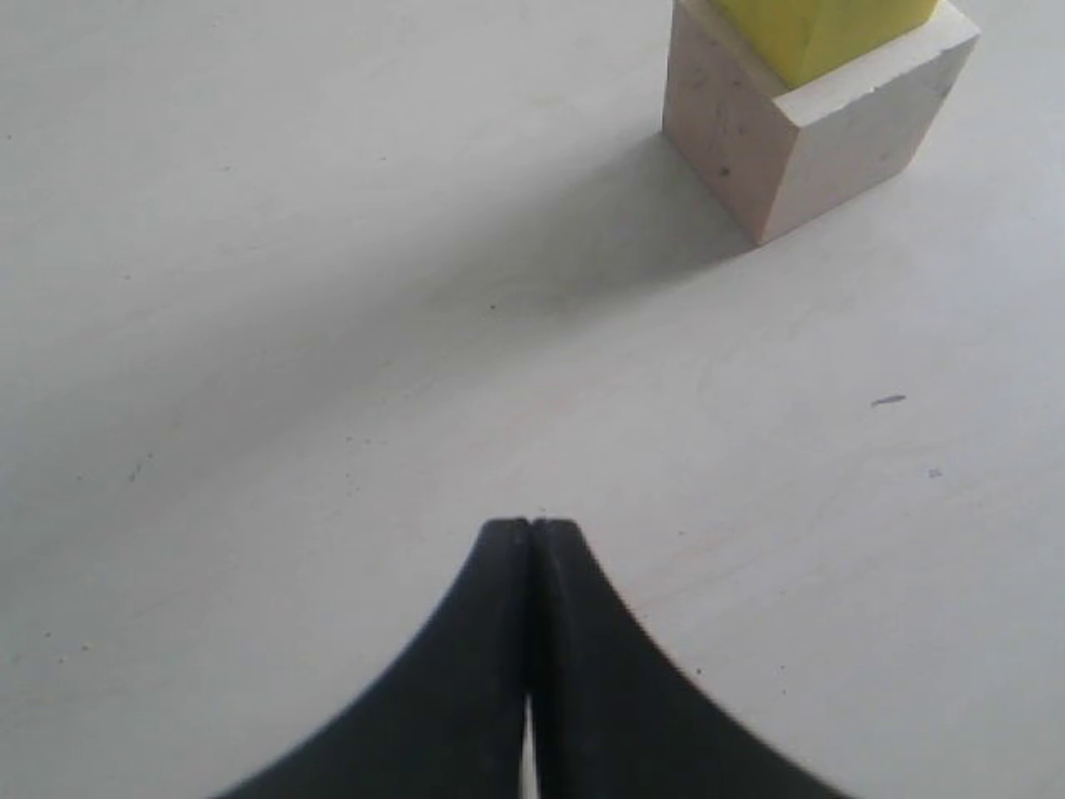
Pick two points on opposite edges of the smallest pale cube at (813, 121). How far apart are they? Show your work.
Actual size: about 11.0 cm
Endpoints: (664, 121), (932, 121)
Size in the image = 932 - 664 = 268 px
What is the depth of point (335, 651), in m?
0.308
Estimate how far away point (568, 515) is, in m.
0.321
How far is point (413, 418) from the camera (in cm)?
34.3
